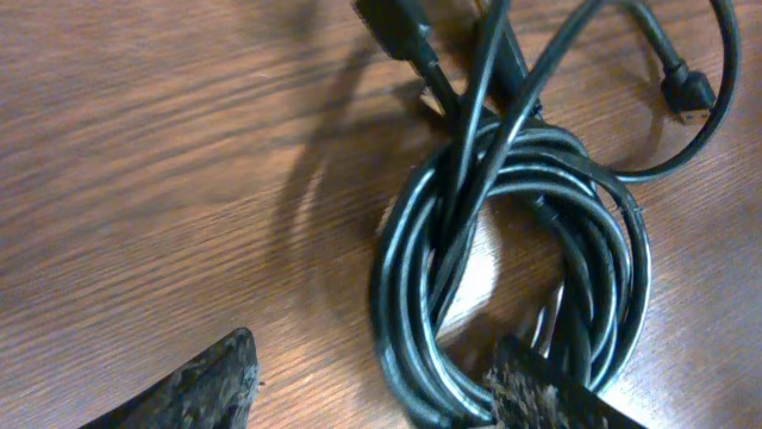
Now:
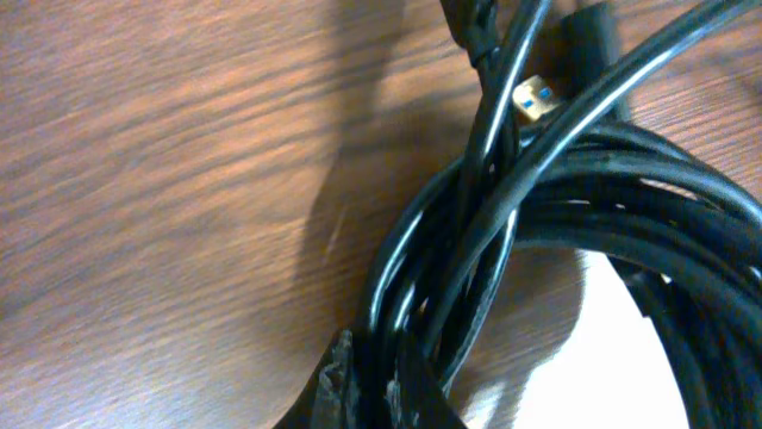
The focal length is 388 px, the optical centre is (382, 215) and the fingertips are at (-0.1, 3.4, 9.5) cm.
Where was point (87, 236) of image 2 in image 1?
[46, 221]
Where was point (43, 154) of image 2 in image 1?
[5, 151]
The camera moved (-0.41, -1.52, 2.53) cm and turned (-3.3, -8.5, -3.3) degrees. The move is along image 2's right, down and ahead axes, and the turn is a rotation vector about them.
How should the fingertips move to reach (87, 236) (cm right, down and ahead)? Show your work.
Same point in image 1: (46, 221)
Lens distortion: small
Without the rotation = (46, 221) rotated by (3.3, 8.5, 3.3) degrees = (136, 183)
Disparity in y = 183 - 236 = -53 px
Pixels from centre = 183 - 215 = -32 px
Depth = (focal length * move down - pixels from centre * move ahead) / disparity = (388 * (-1.52) - (-32) * 2.53) / (-53) = (-589.76 - (-80.96)) / (-53) = -508.8 / (-53) = 9.6 cm
Right of the camera = (x - centre x) * depth / focal length = (87 - 382) * 9.6 / 388 = -7.3 cm
Down from the camera = (y - centre y) * depth / focal length = (236 - 215) * 9.6 / 388 = 0.5 cm
From the fingertips = (right, down, depth) - fingertips = (-7.3, 0.5, 9.6) - (-0.1, 3.4, 9.5) = (-7.2, -2.9, 0.1) cm
Would the fingertips close on that exact spot? no
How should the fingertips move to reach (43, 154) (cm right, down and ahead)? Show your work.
Same point in image 1: (5, 151)
Lens distortion: small
Without the rotation = (5, 151) rotated by (3.3, 8.5, 3.3) degrees = (104, 119)
Disparity in x = 104 - 43 = 61 px
Pixels from centre = 104 - 382 = -278 px
Depth = (focal length * move right - pixels from centre * move ahead) / disparity = (388 * (-0.41) - (-278) * 2.53) / 61 = (-159.08 - (-703.34)) / 61 = 544.26 / 61 = 8.9 cm
Right of the camera = (x - centre x) * depth / focal length = (43 - 382) * 8.9 / 388 = -7.8 cm
Down from the camera = (y - centre y) * depth / focal length = (154 - 215) * 8.9 / 388 = -1.4 cm
From the fingertips = (right, down, depth) - fingertips = (-7.8, -1.4, 8.9) - (-0.1, 3.4, 9.5) = (-7.7, -4.8, -0.6) cm
Would the fingertips close on that exact spot? no
